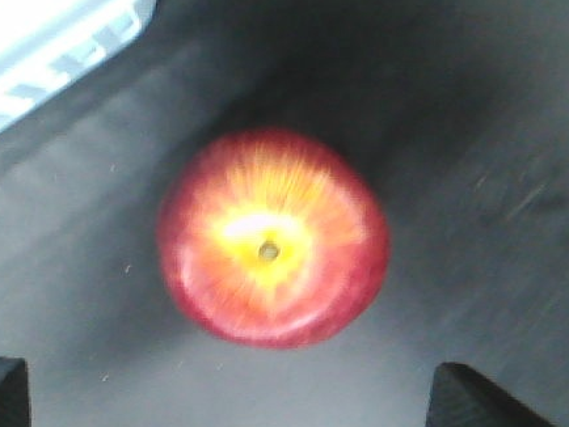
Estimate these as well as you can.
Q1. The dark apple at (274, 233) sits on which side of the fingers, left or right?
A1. right

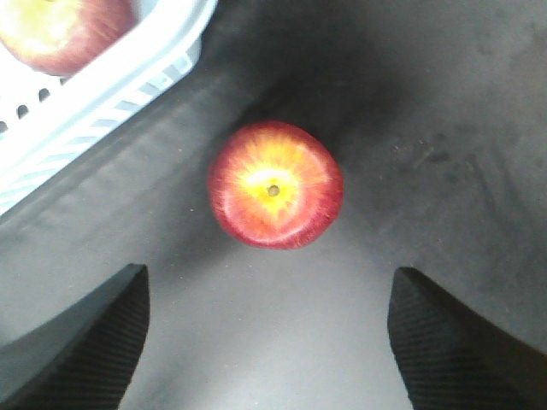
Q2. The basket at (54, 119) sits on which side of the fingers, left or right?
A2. left

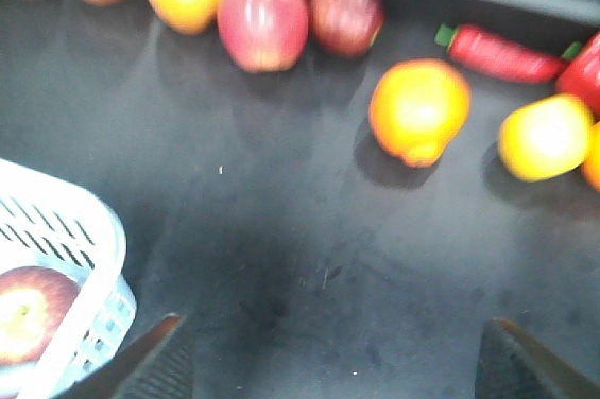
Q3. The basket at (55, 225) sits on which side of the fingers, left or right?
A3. left

